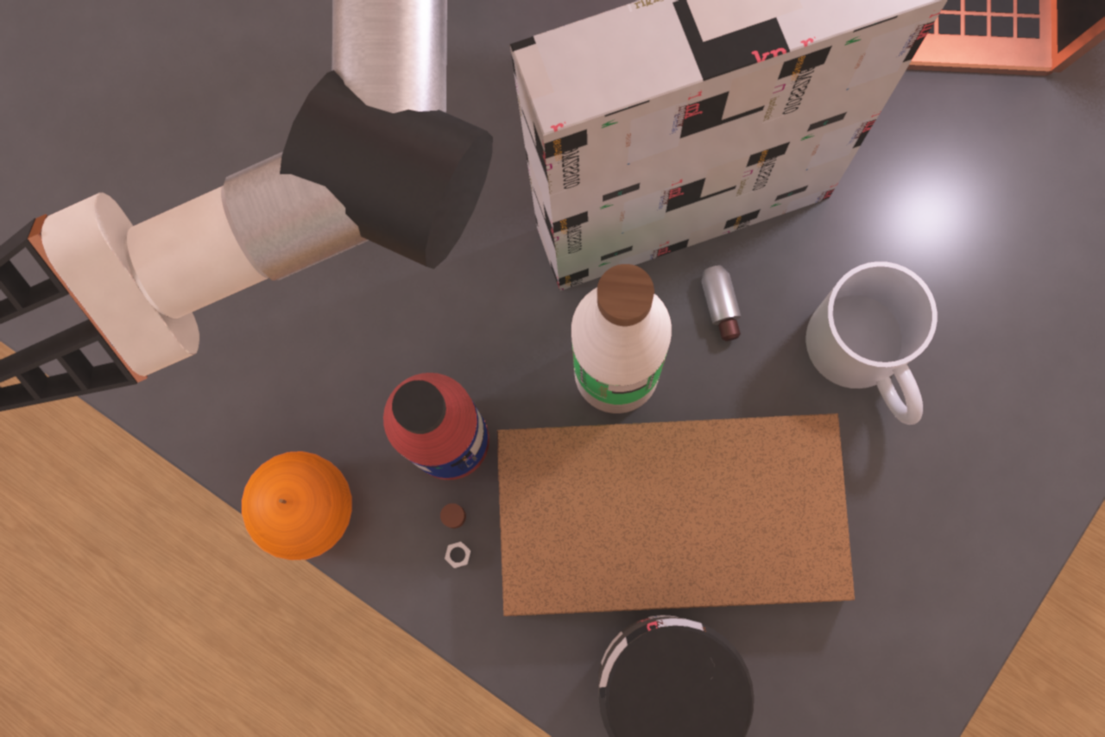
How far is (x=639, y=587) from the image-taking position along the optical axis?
2.612ft

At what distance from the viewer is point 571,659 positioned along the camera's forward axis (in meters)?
0.822

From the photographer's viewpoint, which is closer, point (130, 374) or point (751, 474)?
point (130, 374)

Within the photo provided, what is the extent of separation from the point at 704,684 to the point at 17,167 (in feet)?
2.056

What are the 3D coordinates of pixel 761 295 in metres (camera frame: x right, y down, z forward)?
(0.150, -0.052, 0.865)

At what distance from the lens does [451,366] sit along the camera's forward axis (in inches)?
33.95

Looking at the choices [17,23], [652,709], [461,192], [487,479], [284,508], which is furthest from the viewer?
[17,23]

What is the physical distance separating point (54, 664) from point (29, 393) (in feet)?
3.646

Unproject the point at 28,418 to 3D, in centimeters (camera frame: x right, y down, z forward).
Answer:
(-70.6, 6.8, 162.4)

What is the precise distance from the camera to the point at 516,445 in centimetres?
81.6

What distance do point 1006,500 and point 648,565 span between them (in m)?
0.255

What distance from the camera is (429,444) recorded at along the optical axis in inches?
28.43

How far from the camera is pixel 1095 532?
1551 mm

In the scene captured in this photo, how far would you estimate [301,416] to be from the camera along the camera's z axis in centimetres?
85.9

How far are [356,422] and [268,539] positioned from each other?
112 millimetres

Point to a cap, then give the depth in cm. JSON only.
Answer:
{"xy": [452, 515], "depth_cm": 82.9}

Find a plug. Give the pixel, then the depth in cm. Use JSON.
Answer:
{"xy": [722, 301], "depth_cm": 84.4}

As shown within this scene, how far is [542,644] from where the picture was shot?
825 millimetres

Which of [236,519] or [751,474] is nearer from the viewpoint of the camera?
[751,474]
